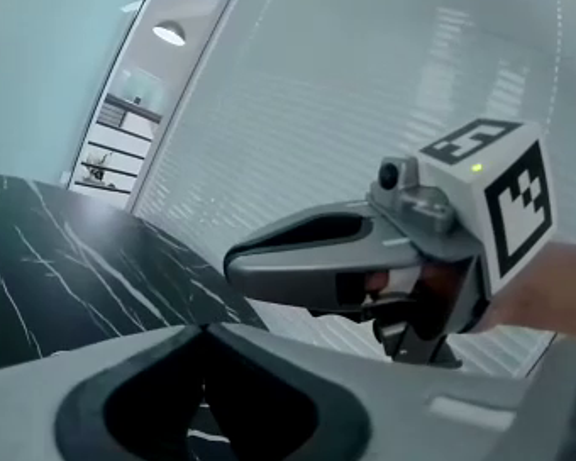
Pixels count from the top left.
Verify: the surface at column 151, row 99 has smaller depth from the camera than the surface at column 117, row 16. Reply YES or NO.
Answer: NO.
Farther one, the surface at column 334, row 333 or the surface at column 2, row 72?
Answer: The surface at column 2, row 72.
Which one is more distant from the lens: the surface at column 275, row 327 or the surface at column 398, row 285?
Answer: The surface at column 275, row 327.
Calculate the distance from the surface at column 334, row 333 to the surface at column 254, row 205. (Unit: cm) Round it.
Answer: 34 centimetres.
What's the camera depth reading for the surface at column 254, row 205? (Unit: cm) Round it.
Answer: 64 centimetres.
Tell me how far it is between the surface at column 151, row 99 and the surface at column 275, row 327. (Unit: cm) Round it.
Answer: 202 centimetres.
